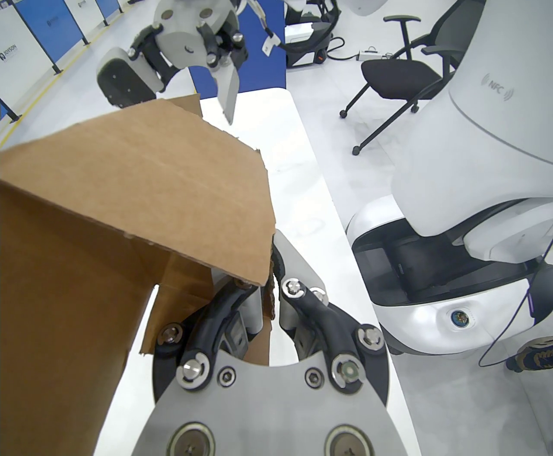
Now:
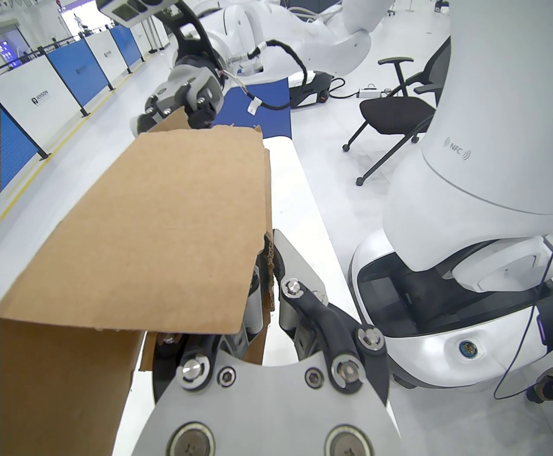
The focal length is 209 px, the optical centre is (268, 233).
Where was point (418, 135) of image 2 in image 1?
[418, 104]
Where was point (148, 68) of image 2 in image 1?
[127, 20]
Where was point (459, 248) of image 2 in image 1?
[482, 208]
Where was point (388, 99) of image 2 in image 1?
[391, 61]
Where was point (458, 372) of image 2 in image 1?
[447, 341]
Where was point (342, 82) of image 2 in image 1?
[341, 42]
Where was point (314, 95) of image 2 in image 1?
[311, 54]
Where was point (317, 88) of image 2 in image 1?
[315, 47]
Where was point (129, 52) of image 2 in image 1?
[106, 2]
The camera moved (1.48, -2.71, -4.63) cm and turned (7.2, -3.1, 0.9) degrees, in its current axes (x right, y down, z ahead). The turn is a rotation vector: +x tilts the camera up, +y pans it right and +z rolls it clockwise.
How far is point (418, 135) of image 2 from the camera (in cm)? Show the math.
In image 1: (418, 104)
Lens distortion: too large to triangulate
Depth by eye ~ 171.5 cm
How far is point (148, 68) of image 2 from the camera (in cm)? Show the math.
In image 1: (127, 20)
Lens distortion: too large to triangulate
Depth by eye ~ 459.0 cm
